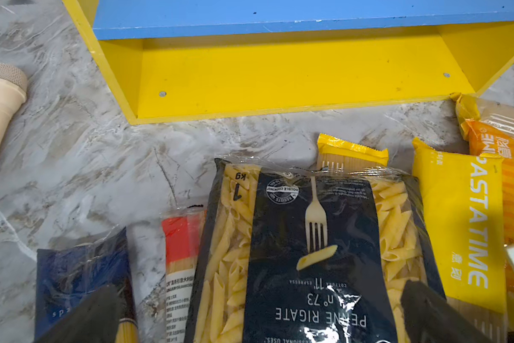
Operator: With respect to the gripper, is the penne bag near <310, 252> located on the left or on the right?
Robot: Right.
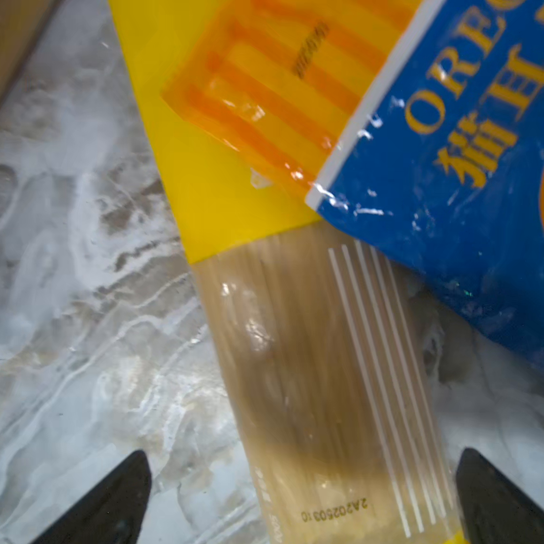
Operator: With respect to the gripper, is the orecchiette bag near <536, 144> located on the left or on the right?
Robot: Right.
